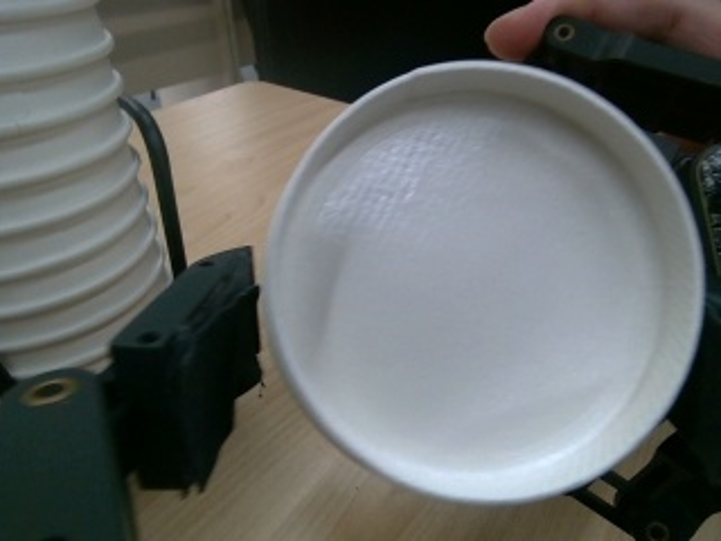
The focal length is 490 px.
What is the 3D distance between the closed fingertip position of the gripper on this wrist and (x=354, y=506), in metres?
0.12

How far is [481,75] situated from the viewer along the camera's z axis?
0.08m

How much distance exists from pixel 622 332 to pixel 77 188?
0.16 metres

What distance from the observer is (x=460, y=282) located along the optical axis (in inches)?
3.30

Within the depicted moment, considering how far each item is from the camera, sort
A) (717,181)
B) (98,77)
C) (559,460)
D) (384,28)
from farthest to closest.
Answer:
(384,28) → (98,77) → (717,181) → (559,460)

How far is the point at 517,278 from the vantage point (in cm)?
8.3

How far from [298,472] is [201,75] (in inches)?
74.88

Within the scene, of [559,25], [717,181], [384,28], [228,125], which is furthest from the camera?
[384,28]

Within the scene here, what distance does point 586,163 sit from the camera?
0.08m

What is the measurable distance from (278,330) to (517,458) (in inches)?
1.74

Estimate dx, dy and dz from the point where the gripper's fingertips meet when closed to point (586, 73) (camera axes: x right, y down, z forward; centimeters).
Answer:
(4.1, -5.7, 0.7)

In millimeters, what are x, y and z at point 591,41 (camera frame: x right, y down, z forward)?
(57, -56, 117)

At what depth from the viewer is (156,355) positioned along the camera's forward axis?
0.225ft

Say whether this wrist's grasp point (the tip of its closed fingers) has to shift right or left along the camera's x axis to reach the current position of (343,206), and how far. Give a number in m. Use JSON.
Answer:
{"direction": "left", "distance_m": 0.019}

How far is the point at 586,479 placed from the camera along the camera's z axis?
0.234 ft

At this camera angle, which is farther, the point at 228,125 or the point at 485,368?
the point at 228,125

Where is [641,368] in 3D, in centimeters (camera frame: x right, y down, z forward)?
(4.6, 1.6, 7.8)

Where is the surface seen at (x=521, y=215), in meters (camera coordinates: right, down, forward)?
(0.028, -0.009, 0.083)

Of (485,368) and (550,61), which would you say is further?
(550,61)

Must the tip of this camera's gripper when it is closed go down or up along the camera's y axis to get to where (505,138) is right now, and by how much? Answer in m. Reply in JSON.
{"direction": "up", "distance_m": 0.030}

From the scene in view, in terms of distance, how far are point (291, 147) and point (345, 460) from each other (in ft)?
1.10

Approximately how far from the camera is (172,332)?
0.234 feet

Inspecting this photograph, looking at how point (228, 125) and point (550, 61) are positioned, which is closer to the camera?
point (550, 61)

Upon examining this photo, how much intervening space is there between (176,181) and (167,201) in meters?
0.24

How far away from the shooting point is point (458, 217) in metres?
0.08

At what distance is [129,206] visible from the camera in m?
0.18

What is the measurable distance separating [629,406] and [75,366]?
180 mm
